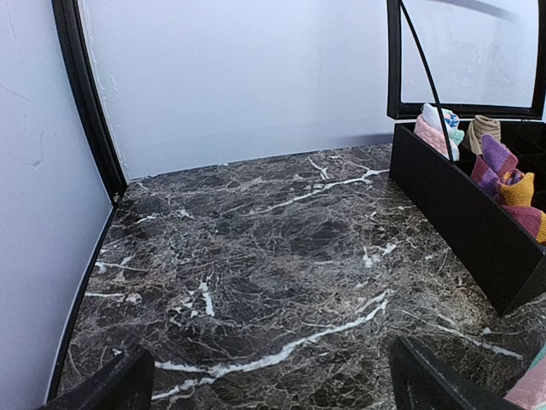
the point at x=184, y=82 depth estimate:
39.5 centimetres
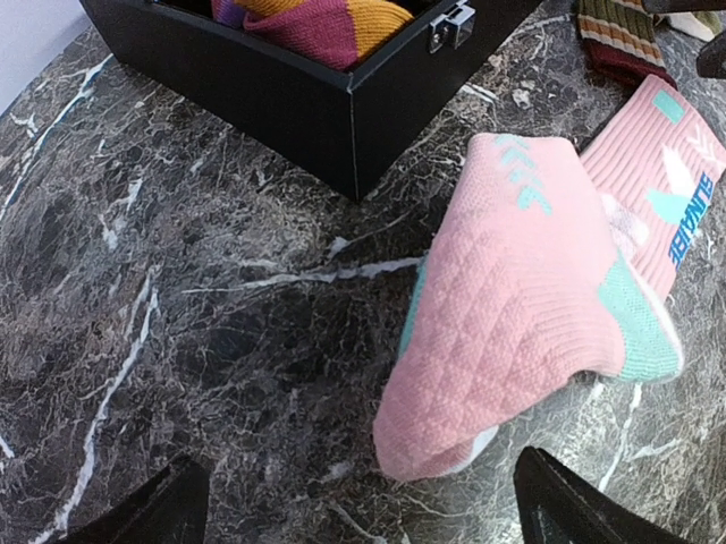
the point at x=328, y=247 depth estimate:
17.8 centimetres
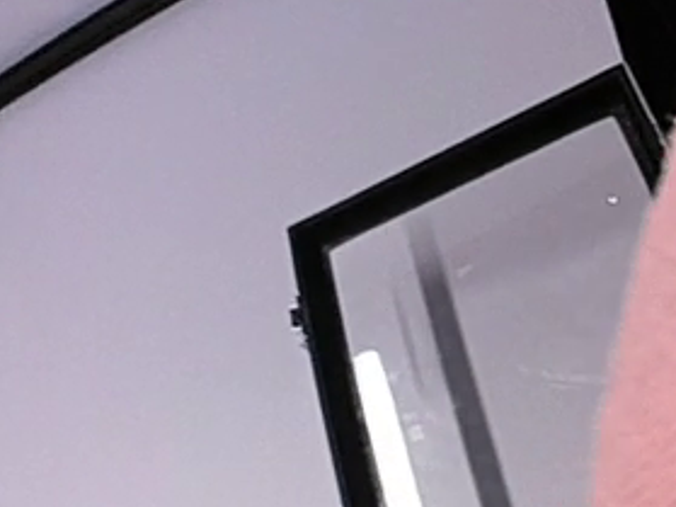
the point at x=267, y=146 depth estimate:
75.7 centimetres
